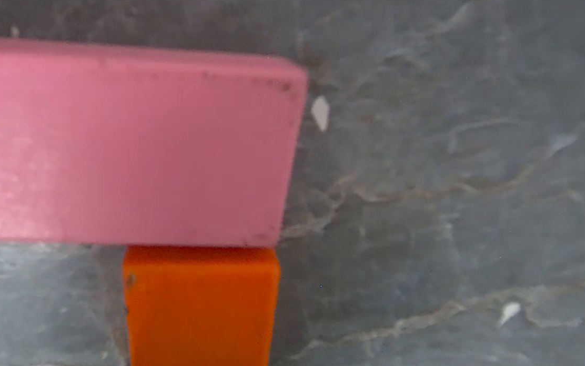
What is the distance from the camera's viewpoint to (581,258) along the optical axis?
0.361 feet

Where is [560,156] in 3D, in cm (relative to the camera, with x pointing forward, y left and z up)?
(9.3, -5.6, 0.5)

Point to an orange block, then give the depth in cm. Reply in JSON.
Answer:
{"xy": [200, 308], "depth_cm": 6.7}

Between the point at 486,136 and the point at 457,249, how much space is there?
0.027 metres

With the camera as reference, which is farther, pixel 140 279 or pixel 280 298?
pixel 280 298

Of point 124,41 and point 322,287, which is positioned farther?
point 322,287

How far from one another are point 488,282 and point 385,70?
63 millimetres

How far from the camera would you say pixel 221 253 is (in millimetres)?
66

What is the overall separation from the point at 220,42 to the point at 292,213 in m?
0.037

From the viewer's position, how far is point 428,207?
89 millimetres

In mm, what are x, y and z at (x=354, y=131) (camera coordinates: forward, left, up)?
(76, -11, 10)

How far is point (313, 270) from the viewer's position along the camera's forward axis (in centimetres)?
8.8

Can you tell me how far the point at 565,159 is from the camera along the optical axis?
3.70 inches

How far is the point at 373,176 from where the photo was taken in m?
0.082

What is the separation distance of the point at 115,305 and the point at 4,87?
5.4 cm

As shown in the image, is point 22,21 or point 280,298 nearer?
point 22,21

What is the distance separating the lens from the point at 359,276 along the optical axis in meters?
0.093

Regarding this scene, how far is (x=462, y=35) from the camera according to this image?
74mm
